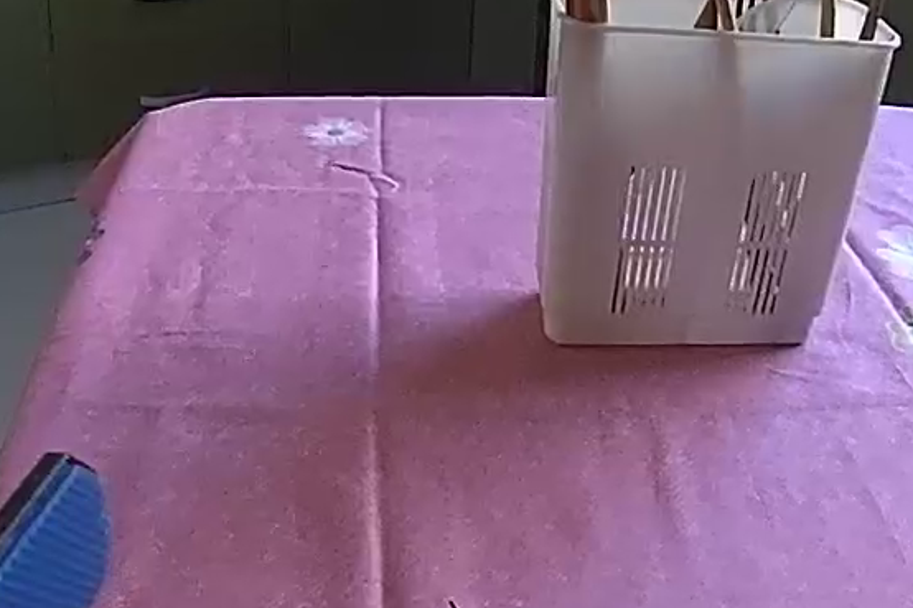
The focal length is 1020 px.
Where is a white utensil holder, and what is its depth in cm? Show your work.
Position in the image: (701, 163)
Endpoints: (544, 159), (858, 172)
Apparent size = sqrt((858 - 544)**2 + (172 - 159)**2) = 314 px
Real size ~ 13.9 cm
Distance = focal length * real size / apparent size = 1020 * 13.9 / 314 = 45.2 cm
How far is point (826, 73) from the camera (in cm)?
40.3
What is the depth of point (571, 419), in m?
0.425
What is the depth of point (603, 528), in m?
0.370
